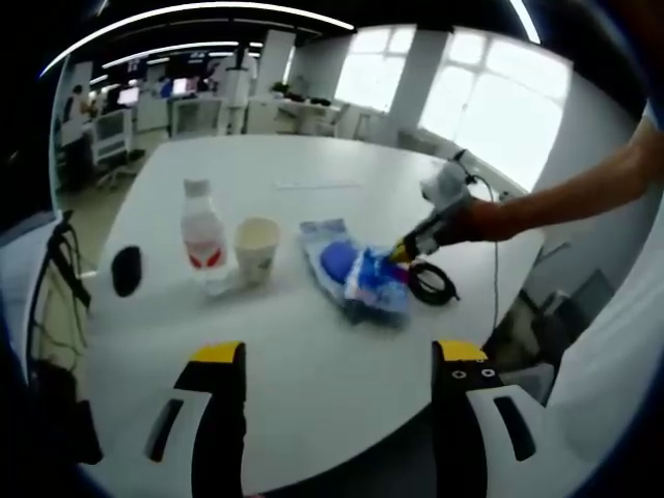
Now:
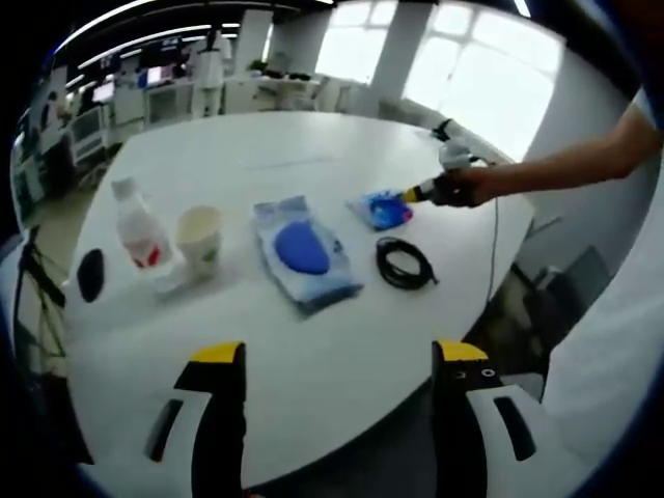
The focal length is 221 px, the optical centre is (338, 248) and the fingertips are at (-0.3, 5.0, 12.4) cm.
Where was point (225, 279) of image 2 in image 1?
[273, 287]
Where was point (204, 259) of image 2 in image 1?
[261, 267]
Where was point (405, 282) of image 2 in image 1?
[432, 298]
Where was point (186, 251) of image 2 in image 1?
[241, 257]
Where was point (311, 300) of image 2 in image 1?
[358, 310]
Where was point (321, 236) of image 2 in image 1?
[362, 255]
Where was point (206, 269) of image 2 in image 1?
[259, 276]
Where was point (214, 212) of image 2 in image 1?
[274, 224]
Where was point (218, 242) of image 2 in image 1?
[273, 252]
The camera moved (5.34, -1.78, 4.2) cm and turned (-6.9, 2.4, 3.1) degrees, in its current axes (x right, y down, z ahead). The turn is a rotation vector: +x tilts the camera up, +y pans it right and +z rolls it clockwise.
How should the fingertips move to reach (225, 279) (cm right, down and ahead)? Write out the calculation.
In image 1: (273, 287)
Lens distortion: too large to triangulate
Depth by eye ≈ 28.4 cm
Right of the camera ≈ -16.2 cm
Down from the camera ≈ 4.5 cm
Offset = (right, down, depth) - fingertips = (-16.2, 4.5, 28.4) - (-0.3, 5.0, 12.4) = (-15.9, -0.5, 16.0) cm
Between the fingers? no
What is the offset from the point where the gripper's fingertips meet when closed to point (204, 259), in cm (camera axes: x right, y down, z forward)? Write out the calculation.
In image 1: (261, 267)
Lens distortion: too large to triangulate
Depth by eye ≈ 24.9 cm
Right of the camera ≈ -17.5 cm
Down from the camera ≈ 1.5 cm
Offset = (right, down, depth) - fingertips = (-17.5, 1.5, 24.9) - (-0.3, 5.0, 12.4) = (-17.2, -3.5, 12.5) cm
Between the fingers? no
